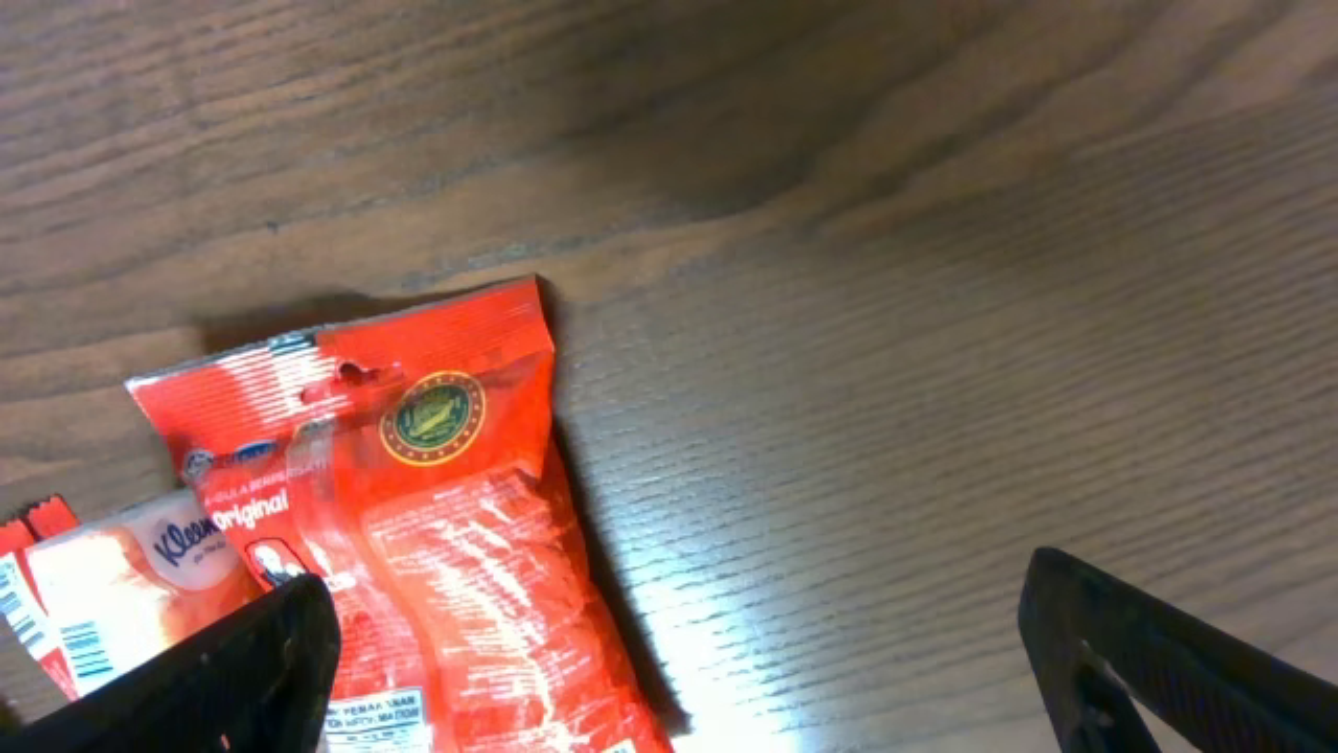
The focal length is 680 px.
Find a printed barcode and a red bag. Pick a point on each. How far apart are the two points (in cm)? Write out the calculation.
Printed barcode: at (90, 662), depth: about 16.1 cm
Red bag: at (360, 431), depth: about 18.1 cm
Offset across the image: about 7.7 cm
Depth offset = 18.1 - 16.1 = 2.0 cm
Distance = sqrt(offset across the image^2 + depth offset^2) = sqrt(7.7^2 + 2.0^2) = 8.0 cm
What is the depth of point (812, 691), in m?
0.215
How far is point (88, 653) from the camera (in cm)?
16.0
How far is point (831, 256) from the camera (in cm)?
20.1
